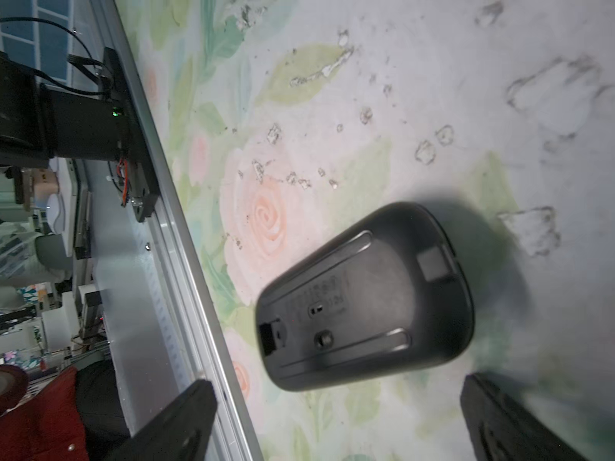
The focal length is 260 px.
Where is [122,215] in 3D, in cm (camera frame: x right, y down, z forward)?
(-26.5, -1.9, 40.4)

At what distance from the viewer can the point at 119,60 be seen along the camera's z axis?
0.327 metres

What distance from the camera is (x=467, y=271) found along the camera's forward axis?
3.39 inches

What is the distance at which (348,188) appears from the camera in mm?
120

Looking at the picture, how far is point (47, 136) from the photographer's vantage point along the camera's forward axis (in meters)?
0.290

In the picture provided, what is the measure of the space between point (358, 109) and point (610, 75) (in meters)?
0.076

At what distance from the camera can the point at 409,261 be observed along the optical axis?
0.258 ft

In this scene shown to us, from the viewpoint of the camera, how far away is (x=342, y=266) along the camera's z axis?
0.095 meters

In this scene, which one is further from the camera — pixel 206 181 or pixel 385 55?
pixel 206 181

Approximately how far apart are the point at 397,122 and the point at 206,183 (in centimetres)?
16.6

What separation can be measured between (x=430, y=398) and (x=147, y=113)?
1.103 ft

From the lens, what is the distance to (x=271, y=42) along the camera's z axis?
0.147m

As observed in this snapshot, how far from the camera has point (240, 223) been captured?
0.617ft

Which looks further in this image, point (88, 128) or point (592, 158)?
point (88, 128)

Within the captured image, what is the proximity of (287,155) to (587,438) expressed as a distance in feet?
0.510

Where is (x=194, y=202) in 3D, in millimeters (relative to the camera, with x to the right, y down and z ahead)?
(-96, -22, 237)

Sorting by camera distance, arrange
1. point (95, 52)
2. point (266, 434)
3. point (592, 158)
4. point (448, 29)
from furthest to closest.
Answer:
1. point (95, 52)
2. point (266, 434)
3. point (448, 29)
4. point (592, 158)

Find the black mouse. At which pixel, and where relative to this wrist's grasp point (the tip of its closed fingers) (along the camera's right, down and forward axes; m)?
(367, 299), offset (0.011, -0.031, -0.005)
